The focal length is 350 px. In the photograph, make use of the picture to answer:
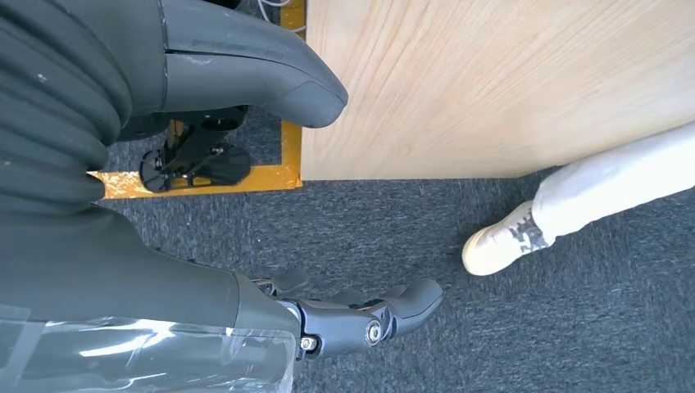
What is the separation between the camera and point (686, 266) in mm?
959

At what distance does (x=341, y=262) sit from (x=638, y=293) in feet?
2.620

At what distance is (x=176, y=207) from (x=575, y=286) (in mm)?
994

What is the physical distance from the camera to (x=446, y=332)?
2.721 feet

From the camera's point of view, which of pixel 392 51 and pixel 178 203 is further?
pixel 178 203

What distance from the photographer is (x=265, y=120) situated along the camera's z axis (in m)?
0.836

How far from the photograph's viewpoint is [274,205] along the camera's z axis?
81.4cm

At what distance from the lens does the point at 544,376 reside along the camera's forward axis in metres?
0.848

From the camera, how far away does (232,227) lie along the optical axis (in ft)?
2.602

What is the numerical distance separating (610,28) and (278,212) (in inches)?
26.29

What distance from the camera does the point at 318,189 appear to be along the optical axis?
83.5 centimetres

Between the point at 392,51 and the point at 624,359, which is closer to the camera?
the point at 392,51

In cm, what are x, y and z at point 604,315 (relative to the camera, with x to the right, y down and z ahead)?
(66.3, 29.5, 89.8)

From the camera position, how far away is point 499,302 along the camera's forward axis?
86.0 cm

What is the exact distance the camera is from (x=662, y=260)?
3.114ft

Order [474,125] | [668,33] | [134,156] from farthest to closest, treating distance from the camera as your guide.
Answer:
[134,156] → [474,125] → [668,33]

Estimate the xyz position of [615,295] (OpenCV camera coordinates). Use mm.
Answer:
(701, 248, 911)

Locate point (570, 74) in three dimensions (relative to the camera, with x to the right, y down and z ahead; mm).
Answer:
(230, -131, 359)

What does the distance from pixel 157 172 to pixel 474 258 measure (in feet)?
2.347

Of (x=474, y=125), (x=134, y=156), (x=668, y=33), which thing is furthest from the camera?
(x=134, y=156)

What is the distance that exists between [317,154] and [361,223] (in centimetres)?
27.4

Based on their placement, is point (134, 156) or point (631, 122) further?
point (134, 156)

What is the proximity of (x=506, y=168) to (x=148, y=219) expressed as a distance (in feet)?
2.643
